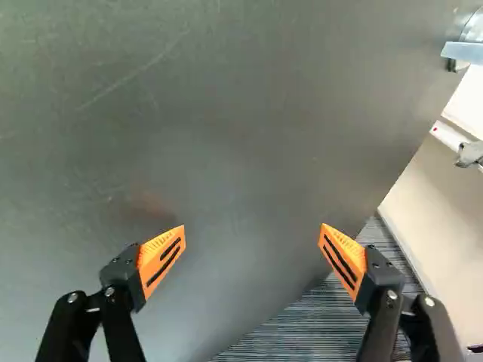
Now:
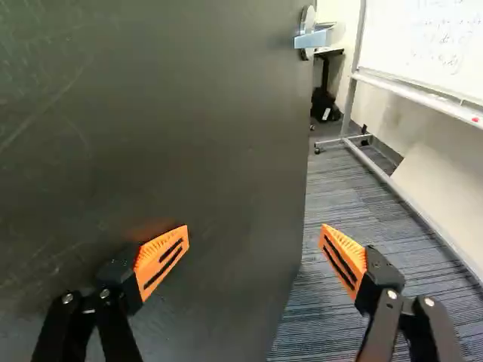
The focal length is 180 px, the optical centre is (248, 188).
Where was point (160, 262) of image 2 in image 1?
on the gripper
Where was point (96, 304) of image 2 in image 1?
on the gripper
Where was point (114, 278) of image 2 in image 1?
on the gripper
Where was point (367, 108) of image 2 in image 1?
hidden
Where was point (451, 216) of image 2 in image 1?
[395, 201]
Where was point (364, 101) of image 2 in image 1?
hidden
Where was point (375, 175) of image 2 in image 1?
hidden
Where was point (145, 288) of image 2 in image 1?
on the gripper
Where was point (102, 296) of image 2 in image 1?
on the gripper
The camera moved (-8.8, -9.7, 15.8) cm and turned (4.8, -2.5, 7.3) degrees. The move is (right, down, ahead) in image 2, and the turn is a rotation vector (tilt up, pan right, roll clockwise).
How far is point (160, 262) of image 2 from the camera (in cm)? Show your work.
Same point in image 1: it moves with the camera, so can't triangulate
Estimated depth: about 14.4 cm
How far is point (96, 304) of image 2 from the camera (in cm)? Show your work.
Same point in image 1: it moves with the camera, so can't triangulate
Estimated depth: about 10.0 cm
